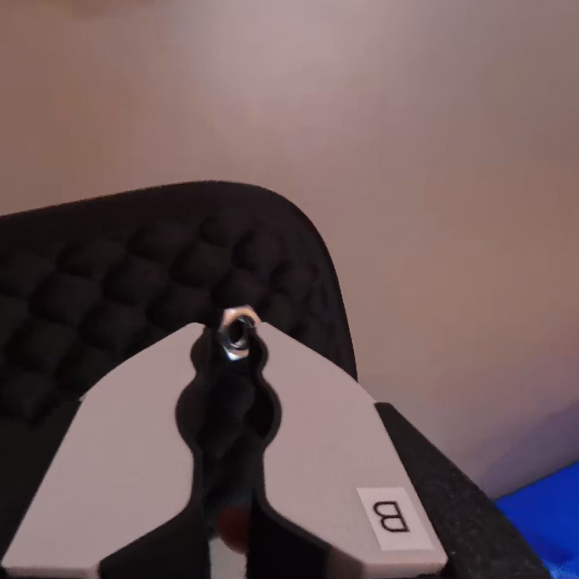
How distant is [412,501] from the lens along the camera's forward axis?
7.2 cm

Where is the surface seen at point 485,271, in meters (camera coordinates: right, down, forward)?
(0.090, -0.005, 0.224)

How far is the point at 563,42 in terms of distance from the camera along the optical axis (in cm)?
24.3

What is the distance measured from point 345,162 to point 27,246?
0.414ft

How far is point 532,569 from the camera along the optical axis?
0.207 ft

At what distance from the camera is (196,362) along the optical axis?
0.347ft

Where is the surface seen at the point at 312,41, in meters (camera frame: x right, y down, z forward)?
(0.007, -0.092, 0.190)

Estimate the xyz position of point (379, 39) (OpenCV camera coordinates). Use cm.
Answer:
(3.4, -9.7, 20.2)

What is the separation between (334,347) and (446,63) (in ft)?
0.441

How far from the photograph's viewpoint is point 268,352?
11.1 centimetres

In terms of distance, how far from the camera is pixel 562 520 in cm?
19.5

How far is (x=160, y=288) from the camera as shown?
0.463 ft

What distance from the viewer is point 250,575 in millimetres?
165

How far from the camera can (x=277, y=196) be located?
0.545ft

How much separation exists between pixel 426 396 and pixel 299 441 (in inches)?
5.60

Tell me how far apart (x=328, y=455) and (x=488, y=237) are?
176mm
